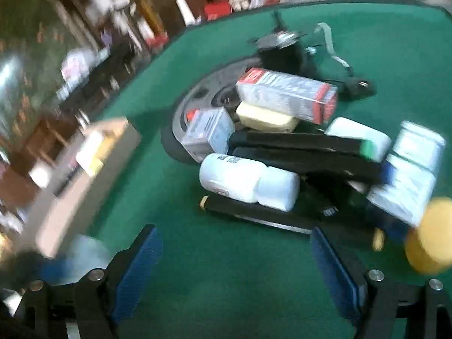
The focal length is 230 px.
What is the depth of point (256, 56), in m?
0.367
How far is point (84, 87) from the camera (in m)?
1.362
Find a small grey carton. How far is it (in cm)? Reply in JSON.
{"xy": [209, 132], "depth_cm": 23.1}
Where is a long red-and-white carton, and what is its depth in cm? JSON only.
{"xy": [287, 95], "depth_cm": 20.0}
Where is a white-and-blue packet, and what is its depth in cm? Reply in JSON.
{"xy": [410, 173], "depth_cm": 11.4}
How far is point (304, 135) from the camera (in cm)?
17.5
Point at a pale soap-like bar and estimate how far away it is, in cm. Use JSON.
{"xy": [265, 116], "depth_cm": 23.0}
